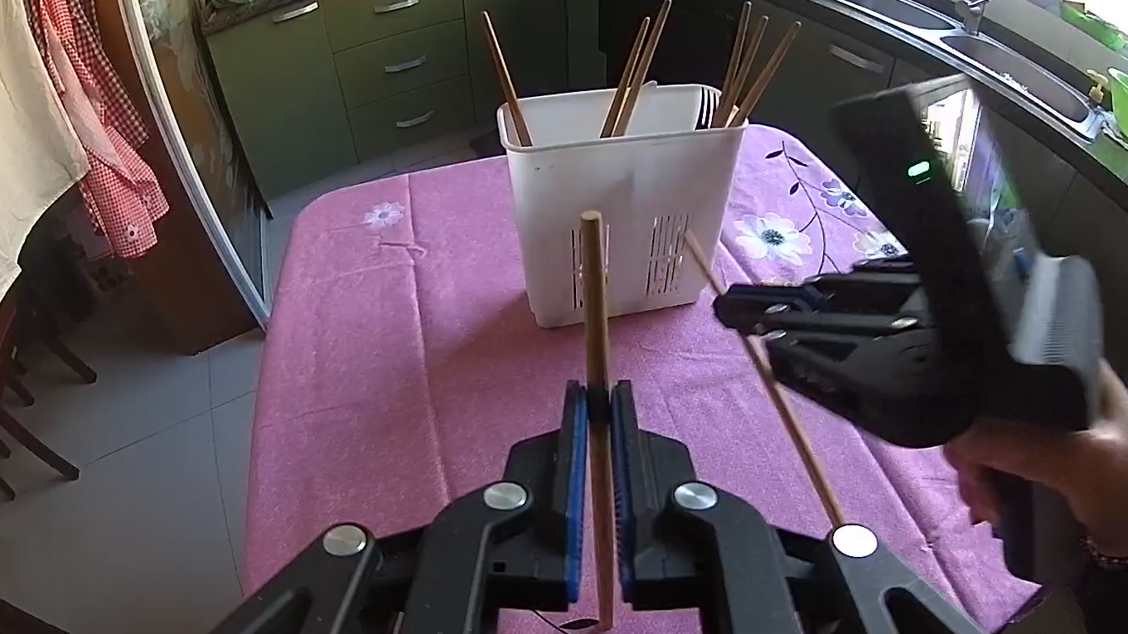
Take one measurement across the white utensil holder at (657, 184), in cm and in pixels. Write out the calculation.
True size ≈ 13.5 cm
Edge pixels: (514, 216), (731, 179)
Size in pixels = sqrt((731 - 514)^2 + (216 - 179)^2) = 220 px
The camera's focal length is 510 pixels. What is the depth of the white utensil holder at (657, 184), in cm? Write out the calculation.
Depth = focal length * true size / size in pixels = 510 * 13.5 / 220 = 31.3 cm
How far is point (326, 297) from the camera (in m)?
0.40
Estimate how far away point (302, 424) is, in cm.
31.0
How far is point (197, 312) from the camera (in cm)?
110.0
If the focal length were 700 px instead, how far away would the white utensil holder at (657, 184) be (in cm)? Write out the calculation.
Depth = focal length * true size / size in pixels = 700 * 13.5 / 220 = 43.0 cm
